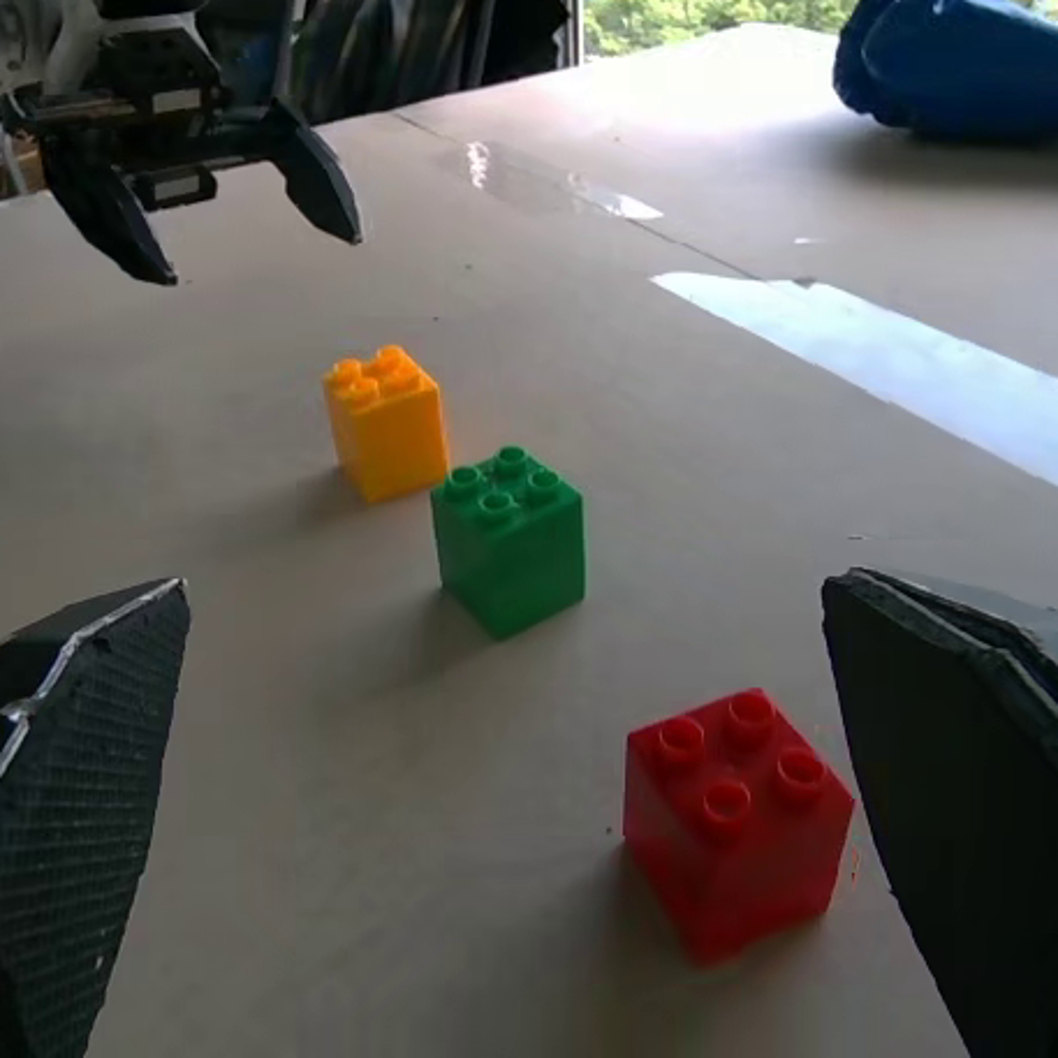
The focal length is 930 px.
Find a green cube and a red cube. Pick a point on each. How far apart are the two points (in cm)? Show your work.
Green cube: at (508, 515), depth ≈ 23.3 cm
Red cube: at (735, 809), depth ≈ 16.0 cm
Gap across the image ≈ 6.0 cm
Depth gap = 23.3 - 16.0 = 7.3 cm
Total distance = √(gap across the image² + depth gap²) = √(6.0² + 7.3²) = 9.4 cm
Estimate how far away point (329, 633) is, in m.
0.264
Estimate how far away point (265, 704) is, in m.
0.244
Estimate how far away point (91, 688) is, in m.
0.077
